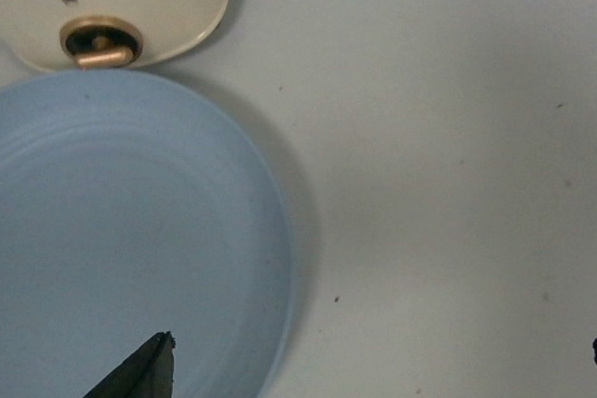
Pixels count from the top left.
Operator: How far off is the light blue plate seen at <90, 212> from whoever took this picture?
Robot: 285 mm
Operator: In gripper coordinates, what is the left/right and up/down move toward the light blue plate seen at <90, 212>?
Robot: Left: 135 mm; down: 70 mm
